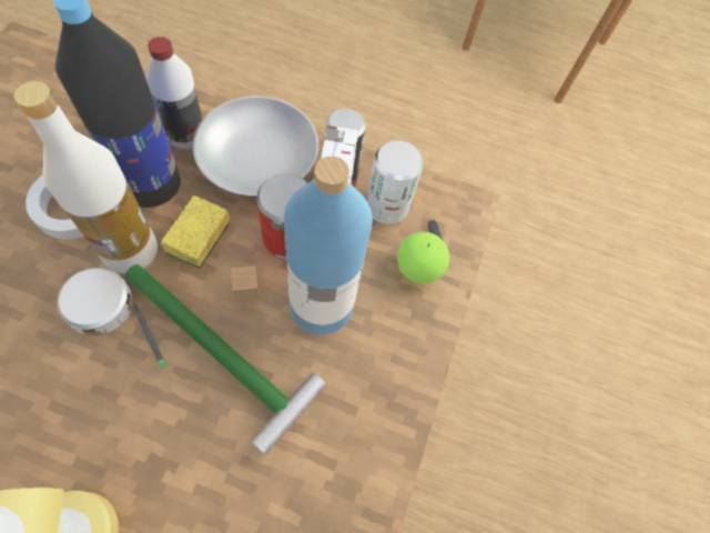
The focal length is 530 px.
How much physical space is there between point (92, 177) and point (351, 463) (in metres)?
0.441

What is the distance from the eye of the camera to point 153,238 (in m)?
0.739

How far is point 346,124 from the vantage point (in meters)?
0.712

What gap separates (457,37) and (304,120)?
4.446 feet

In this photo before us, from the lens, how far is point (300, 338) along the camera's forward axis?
71.6 cm

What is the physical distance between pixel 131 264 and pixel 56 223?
0.408 ft

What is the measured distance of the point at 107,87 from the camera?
57.7 centimetres

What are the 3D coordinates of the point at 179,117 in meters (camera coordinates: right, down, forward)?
(-0.254, -0.216, 0.771)

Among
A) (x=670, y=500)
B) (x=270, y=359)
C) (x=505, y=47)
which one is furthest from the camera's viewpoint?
(x=505, y=47)

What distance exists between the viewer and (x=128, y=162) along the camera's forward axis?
687 millimetres

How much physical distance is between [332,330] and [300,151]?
0.978 ft

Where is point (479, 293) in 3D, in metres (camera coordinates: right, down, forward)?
(0.352, 0.077, 1.506)

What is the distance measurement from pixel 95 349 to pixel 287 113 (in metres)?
0.447

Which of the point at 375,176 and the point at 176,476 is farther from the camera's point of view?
the point at 375,176

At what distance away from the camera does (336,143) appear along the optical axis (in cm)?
65.0

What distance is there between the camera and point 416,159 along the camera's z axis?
0.712 m

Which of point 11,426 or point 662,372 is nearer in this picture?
point 11,426

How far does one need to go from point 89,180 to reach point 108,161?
1.23 inches

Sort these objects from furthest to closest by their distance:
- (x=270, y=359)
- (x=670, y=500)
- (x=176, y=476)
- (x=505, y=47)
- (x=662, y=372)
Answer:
1. (x=505, y=47)
2. (x=662, y=372)
3. (x=670, y=500)
4. (x=270, y=359)
5. (x=176, y=476)

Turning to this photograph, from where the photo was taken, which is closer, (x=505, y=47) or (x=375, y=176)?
(x=375, y=176)

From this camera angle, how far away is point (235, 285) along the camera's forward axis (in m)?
0.706

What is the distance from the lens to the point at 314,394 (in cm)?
66.3

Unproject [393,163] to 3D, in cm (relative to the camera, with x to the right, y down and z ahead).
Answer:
(5.1, -13.6, 70.5)
